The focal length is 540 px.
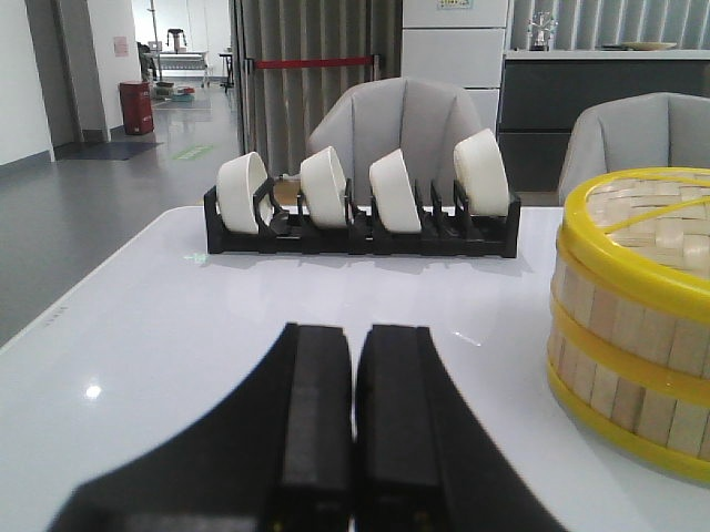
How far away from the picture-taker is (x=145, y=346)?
0.503m

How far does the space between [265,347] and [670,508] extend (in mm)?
327

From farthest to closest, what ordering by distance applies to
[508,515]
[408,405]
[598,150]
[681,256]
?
[598,150] → [681,256] → [408,405] → [508,515]

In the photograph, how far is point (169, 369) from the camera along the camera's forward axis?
1.537ft

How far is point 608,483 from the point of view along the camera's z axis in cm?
34.8

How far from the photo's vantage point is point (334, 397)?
0.099 metres

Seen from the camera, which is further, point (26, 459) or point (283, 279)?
point (283, 279)

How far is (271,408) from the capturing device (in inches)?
3.63

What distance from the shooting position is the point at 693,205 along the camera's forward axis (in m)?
0.365

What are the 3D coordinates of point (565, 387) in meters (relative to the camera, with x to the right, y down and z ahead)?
(0.159, 0.111, 0.415)

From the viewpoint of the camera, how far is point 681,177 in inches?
16.44

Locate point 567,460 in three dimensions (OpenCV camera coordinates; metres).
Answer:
(0.142, 0.147, 0.368)

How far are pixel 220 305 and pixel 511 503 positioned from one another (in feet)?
1.758

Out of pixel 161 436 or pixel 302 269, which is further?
pixel 302 269

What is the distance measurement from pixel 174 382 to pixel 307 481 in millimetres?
407

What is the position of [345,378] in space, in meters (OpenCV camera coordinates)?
(-0.002, 0.027, 0.105)

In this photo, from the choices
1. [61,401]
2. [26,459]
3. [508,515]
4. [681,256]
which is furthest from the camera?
[61,401]

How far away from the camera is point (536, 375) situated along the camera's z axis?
1.512 feet

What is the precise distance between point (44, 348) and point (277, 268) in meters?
0.263

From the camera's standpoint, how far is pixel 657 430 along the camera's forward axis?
354mm

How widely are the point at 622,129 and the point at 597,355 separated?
2.672 ft

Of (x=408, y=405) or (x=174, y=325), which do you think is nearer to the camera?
(x=408, y=405)

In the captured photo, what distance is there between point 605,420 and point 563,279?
3.98 inches
